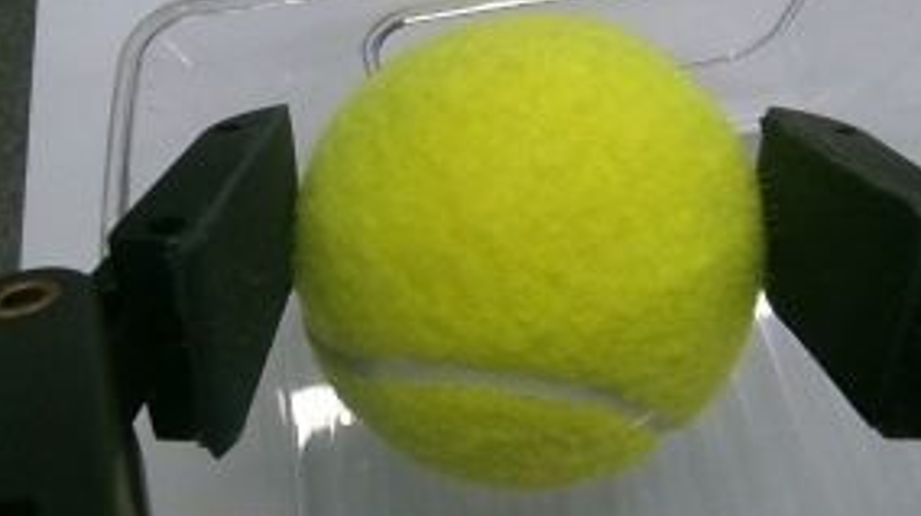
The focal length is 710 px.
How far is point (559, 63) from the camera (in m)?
0.076
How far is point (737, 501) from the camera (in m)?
0.147
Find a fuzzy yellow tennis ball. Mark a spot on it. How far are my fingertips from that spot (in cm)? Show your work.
Where the fingertips would meet: pixel (510, 187), depth ≈ 10.8 cm
Fuzzy yellow tennis ball: pixel (530, 248), depth ≈ 6.8 cm
Forward = object depth - fingertip depth = 6.8 - 10.8 = -4.0 cm
Right of the fingertips ≈ 0.0 cm
Down from the fingertips ≈ 0.8 cm
Total distance = √(forward² + right² + down²) = √((-4.0)² + 0.0² + 0.8²) = 4.1 cm
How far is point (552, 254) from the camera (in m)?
0.068
